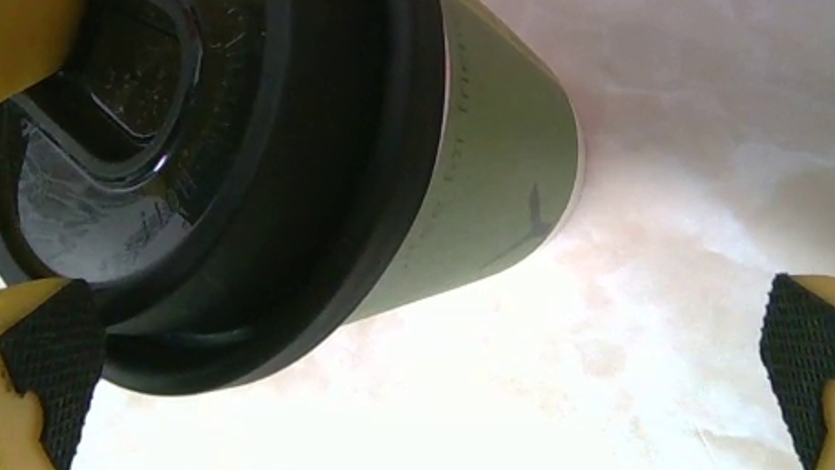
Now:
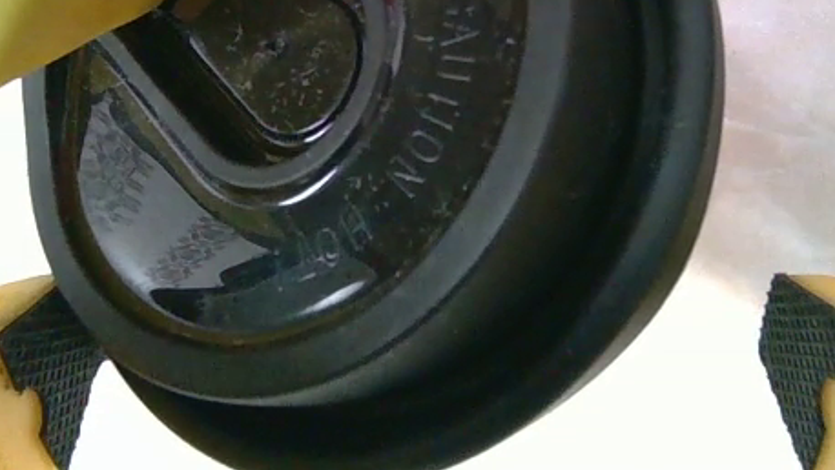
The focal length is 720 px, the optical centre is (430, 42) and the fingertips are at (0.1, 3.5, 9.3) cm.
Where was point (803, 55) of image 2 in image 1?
[669, 21]
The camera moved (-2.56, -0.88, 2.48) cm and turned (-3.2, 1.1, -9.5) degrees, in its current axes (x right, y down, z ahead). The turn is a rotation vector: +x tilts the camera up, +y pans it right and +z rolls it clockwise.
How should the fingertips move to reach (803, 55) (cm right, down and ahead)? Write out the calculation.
Match in image 1: (669, 21)
Lens distortion: small
Corrected for the turn = (669, 21) rotated by (3.2, -1.1, 9.5) degrees = (658, 20)
Shift in x = 658 − 803 = -145 px
Pixels from centre = 658 − 430 = 228 px
Depth = (focal length × move right − pixels from centre × move ahead) ÷ shift = (720 × (-2.56) − 228 × 2.48) ÷ (-145) = (-1843.2 − 565.44) ÷ (-145) = -2408.64 ÷ (-145) = 16.6 cm
Right of the camera = (x − centre x) × depth ÷ focal length = (803 − 430) × 16.6 ÷ 720 = 8.6 cm
Down from the camera = (y − centre y) × depth ÷ focal length = (55 − 42) × 16.6 ÷ 720 = 0.3 cm
From the fingertips = (right, down, depth) − fingertips = (8.6, 0.3, 16.6) − (0.1, 3.5, 9.3) = (8.5, -3.2, 7.3) cm
If I closed now, would that point be between the fingertips? no
